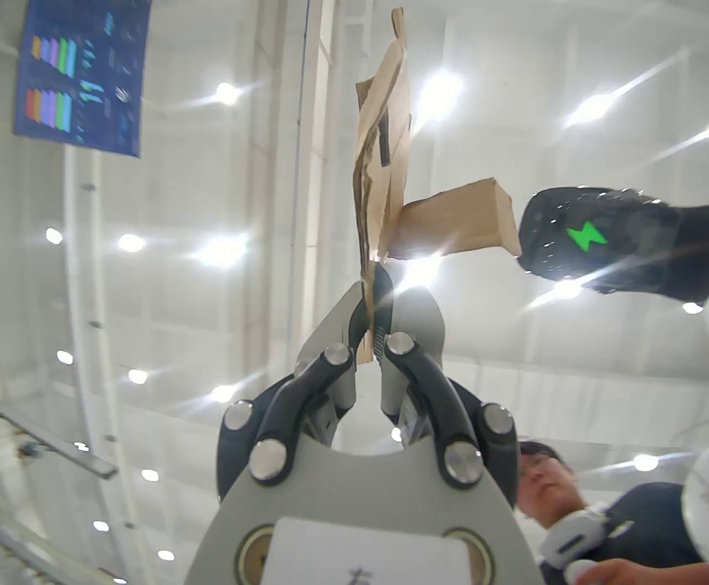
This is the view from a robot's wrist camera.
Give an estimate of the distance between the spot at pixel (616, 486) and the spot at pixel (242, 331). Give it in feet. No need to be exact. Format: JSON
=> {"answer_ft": 20}
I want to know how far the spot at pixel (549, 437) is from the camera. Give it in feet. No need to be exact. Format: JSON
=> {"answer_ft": 12}
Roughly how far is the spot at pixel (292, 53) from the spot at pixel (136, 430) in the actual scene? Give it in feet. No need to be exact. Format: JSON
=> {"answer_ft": 20}
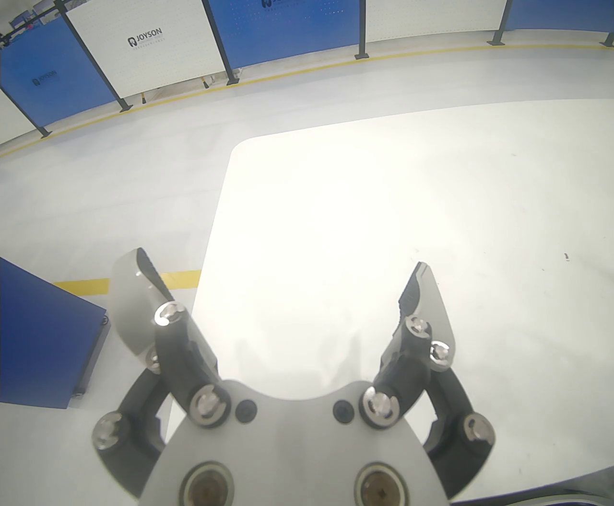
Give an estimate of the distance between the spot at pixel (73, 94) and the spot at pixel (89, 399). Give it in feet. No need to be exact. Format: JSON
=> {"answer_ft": 12}
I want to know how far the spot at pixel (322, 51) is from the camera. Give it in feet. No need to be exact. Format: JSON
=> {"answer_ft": 8}
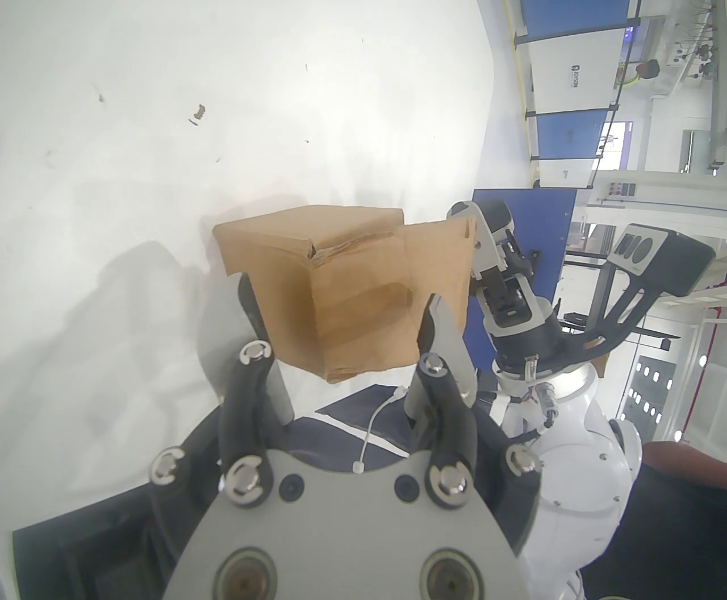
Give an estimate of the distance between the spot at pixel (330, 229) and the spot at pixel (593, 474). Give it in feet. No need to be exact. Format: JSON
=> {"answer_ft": 1}
